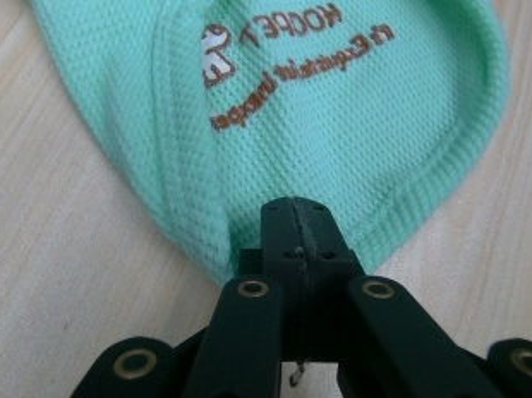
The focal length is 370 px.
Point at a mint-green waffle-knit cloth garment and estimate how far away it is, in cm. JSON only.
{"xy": [253, 102], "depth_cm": 10.5}
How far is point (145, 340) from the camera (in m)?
0.062
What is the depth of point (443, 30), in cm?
14.5
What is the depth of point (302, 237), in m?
0.084
